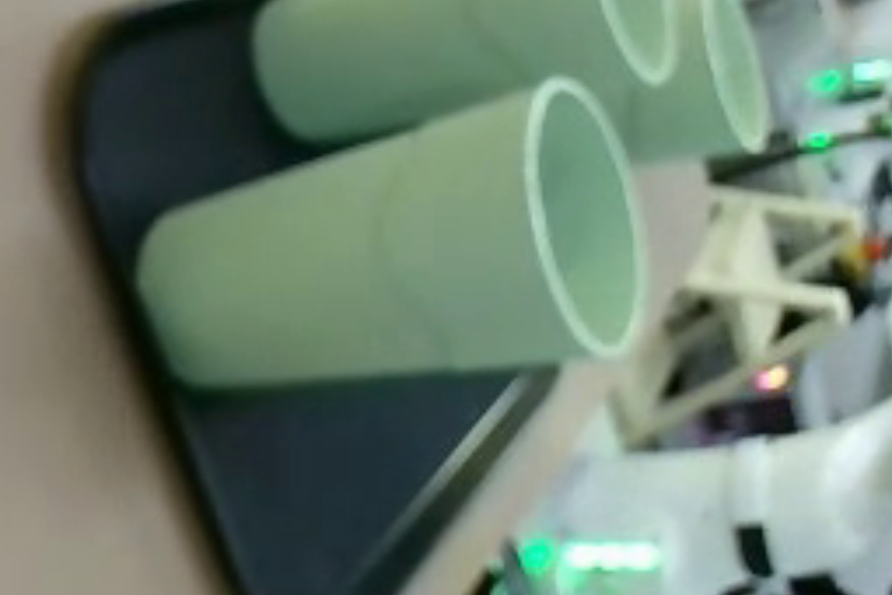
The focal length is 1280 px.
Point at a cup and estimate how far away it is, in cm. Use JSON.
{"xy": [466, 243], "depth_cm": 36.7}
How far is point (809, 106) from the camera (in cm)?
265.6
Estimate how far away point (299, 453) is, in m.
0.51
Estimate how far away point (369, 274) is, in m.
0.39
